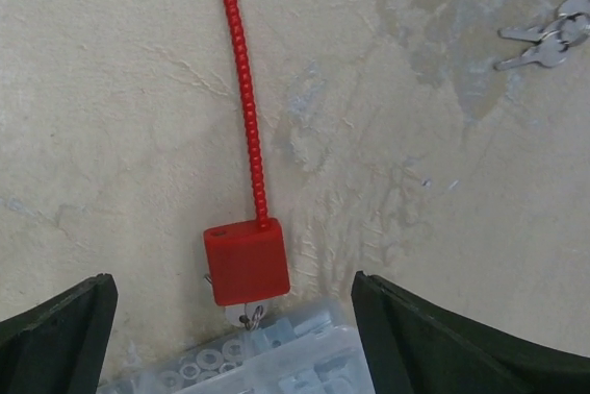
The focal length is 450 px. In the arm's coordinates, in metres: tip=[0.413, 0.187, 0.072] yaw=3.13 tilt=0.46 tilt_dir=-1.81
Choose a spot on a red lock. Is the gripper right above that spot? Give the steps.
Red lock: at (242, 247)
Spot straight below the gripper: (221, 194)
Error right in the picture ~ 0.008 m
Error up in the picture ~ -0.016 m
Picture right, in the arm's axes = (cos(yaw), sin(yaw)) = (cos(3.13), sin(3.13)) = (-1.000, 0.012)
Picture up, in the arm's axes = (-sin(yaw), cos(yaw)) = (-0.012, -1.000)
Move = error right * picture right + error up * picture up = 0.008 * (-1.000, 0.012) + (-0.016) * (-0.012, -1.000) = (-0.008, 0.016) m
Target = tip + move = (0.413, 0.187) + (-0.008, 0.016) = (0.405, 0.203) m
Length of the move = sqrt((-0.008)**2 + 0.016**2) = 0.018 m
Lined up (within 0.02 m)? 0.018 < 0.02, so yes
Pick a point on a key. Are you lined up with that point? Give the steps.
Key: at (545, 52)
Spot straight below the gripper: (221, 194)
Error right in the picture ~ 0.141 m
Error up in the picture ~ 0.061 m
Picture right, in the arm's axes = (cos(yaw), sin(yaw)) = (cos(3.13), sin(3.13)) = (-1.000, 0.012)
Picture up, in the arm's axes = (-sin(yaw), cos(yaw)) = (-0.012, -1.000)
Move = error right * picture right + error up * picture up = 0.141 * (-1.000, 0.012) + 0.061 * (-0.012, -1.000) = (-0.142, -0.059) m
Target = tip + move = (0.413, 0.187) + (-0.142, -0.059) = (0.271, 0.128) m
Length of the move = sqrt((-0.142)**2 + (-0.059)**2) = 0.154 m
Lined up (within 0.02 m)? 0.154 >= 0.02, so no
